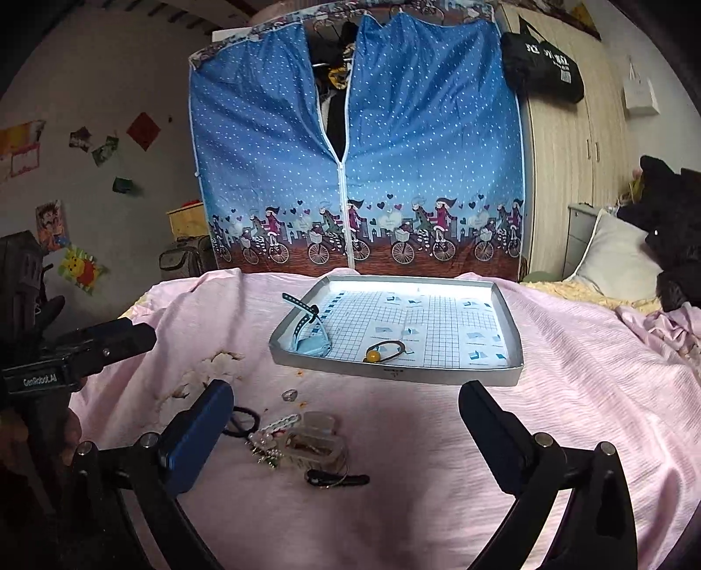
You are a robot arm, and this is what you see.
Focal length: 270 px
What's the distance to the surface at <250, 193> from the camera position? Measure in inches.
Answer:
The estimated depth of the surface at <250, 193> from the camera is 44.5 inches.
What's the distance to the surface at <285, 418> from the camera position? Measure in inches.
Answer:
The estimated depth of the surface at <285, 418> from the camera is 11.5 inches.
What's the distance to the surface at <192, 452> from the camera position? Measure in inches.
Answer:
The estimated depth of the surface at <192, 452> from the camera is 2.6 inches.
